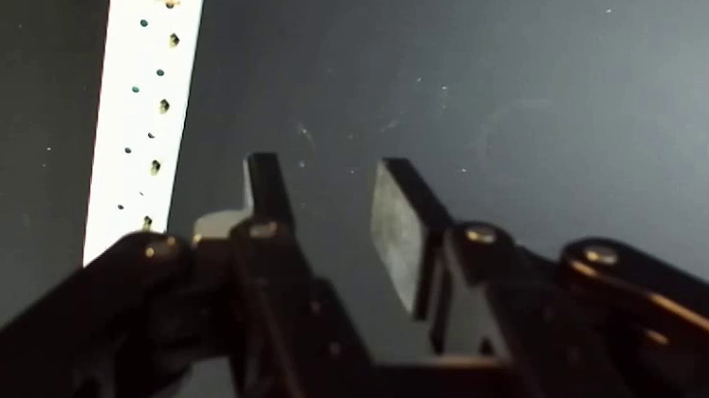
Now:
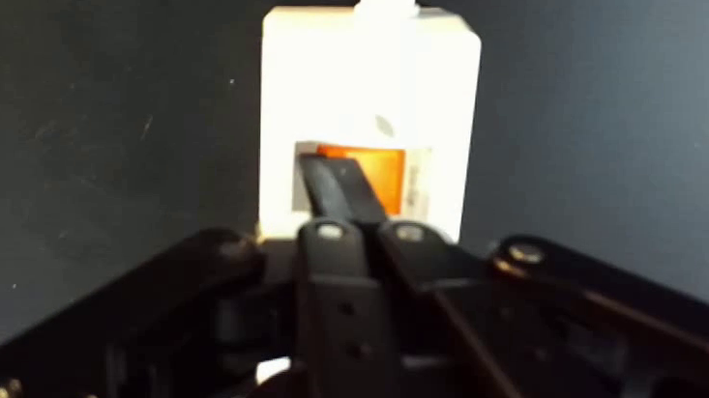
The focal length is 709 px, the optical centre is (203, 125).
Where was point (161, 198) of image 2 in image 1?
out of view
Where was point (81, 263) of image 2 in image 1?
out of view
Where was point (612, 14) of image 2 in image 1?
out of view
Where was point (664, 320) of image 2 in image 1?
on the gripper
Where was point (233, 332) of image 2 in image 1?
on the gripper
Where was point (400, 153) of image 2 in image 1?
out of view
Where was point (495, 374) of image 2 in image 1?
on the gripper
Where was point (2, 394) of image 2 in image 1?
on the gripper
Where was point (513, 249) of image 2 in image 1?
on the gripper
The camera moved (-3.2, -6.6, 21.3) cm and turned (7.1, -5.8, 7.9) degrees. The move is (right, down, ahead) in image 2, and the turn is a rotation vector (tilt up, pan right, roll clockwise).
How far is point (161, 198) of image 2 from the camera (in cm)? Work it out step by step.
Match in image 1: out of view, so can't triangulate
Depth by eye ≈ 22.6 cm
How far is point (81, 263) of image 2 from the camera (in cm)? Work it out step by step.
Match in image 1: out of view, so can't triangulate
Depth by eye ≈ 23.7 cm
